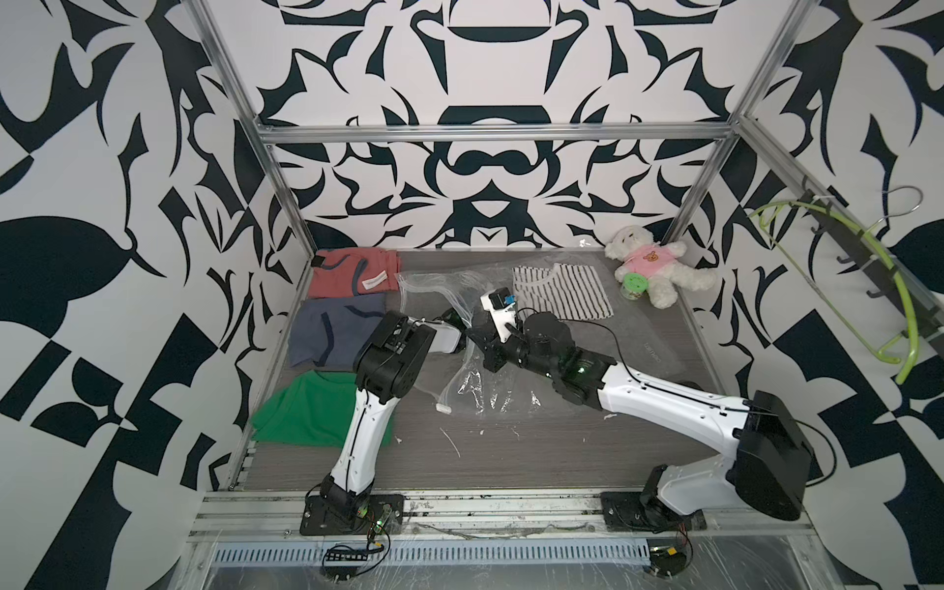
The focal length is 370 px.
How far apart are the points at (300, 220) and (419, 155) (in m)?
0.437
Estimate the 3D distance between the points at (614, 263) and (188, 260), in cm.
110.7
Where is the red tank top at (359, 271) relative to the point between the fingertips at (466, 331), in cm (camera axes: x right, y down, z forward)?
-33.0, -13.7, 36.8
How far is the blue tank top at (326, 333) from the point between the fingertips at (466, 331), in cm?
45.7
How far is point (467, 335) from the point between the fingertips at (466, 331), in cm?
0.8
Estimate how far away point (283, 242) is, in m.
1.103
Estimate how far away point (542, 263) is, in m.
1.176
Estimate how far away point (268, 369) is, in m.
1.017
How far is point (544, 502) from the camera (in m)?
0.774
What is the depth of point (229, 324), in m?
0.866
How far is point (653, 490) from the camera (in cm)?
66.0
